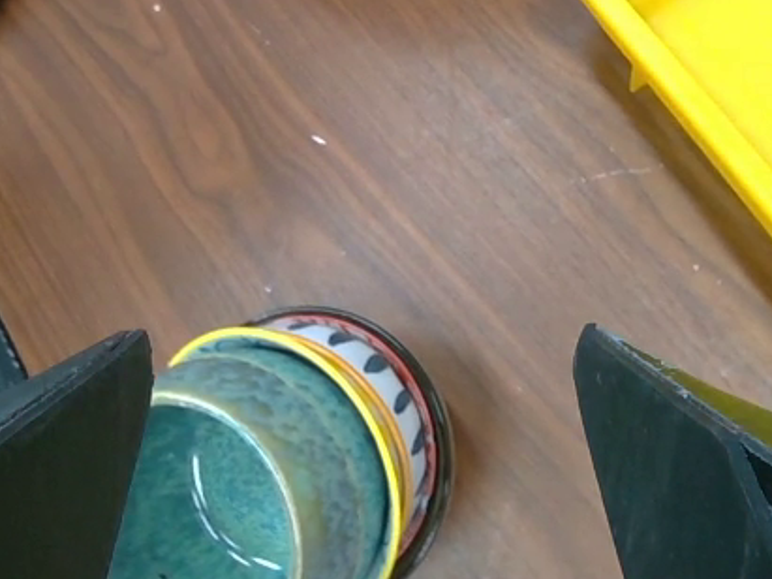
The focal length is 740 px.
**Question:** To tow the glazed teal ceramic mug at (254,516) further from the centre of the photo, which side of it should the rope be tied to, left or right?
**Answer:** left

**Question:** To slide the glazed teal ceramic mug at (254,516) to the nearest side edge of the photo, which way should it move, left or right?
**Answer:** left

